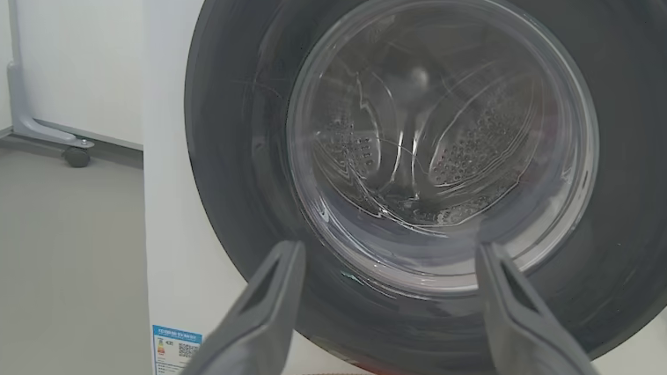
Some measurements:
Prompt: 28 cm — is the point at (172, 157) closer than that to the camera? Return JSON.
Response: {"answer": false}

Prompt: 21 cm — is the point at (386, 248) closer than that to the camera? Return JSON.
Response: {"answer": false}

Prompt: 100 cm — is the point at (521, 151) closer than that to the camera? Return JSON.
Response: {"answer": true}

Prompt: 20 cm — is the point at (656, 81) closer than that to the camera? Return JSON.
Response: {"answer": false}

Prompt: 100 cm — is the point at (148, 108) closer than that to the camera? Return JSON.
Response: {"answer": true}

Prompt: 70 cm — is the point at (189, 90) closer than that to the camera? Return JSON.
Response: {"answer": true}

